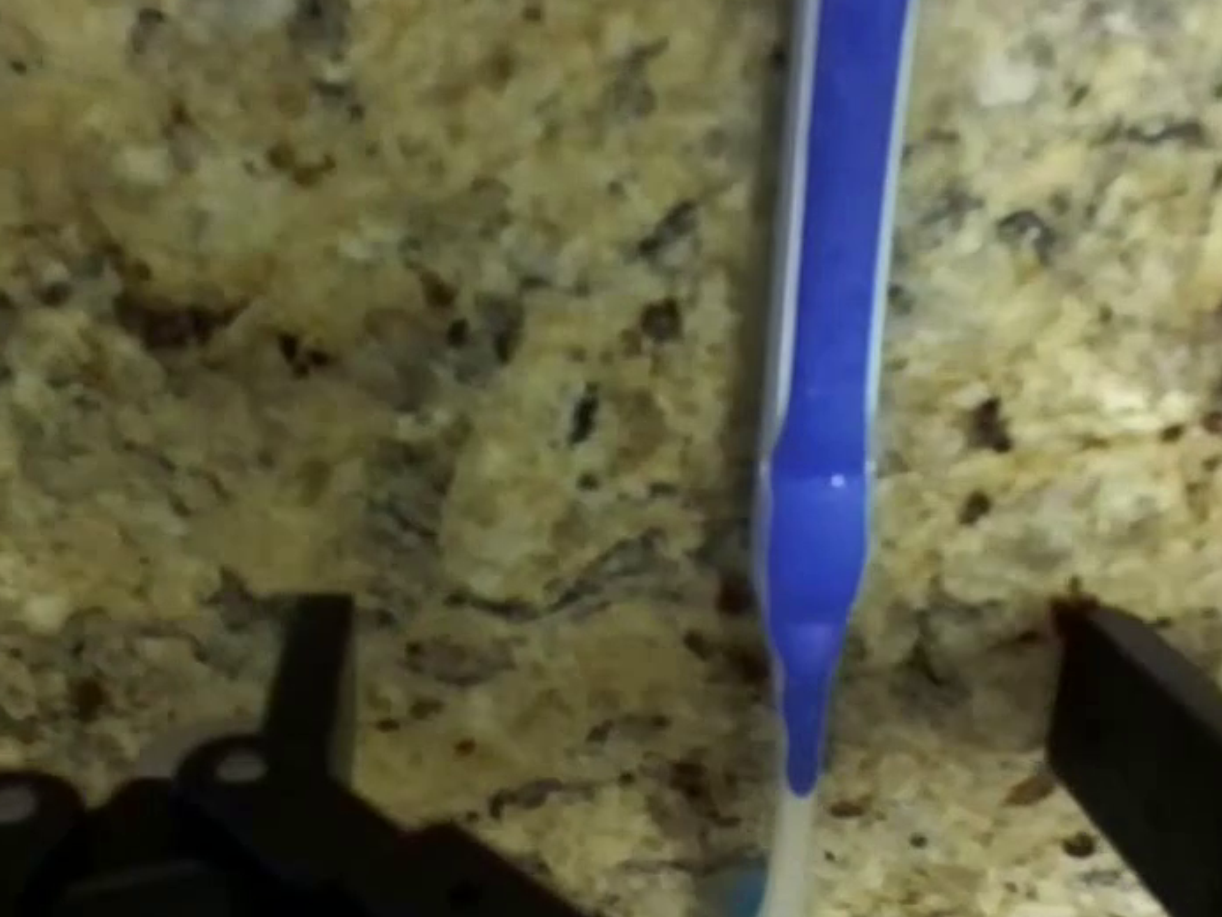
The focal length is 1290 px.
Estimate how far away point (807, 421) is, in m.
0.14
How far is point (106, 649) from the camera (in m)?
0.17
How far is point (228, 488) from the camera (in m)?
0.16
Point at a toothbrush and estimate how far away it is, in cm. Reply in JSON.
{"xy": [836, 163], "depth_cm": 13.2}
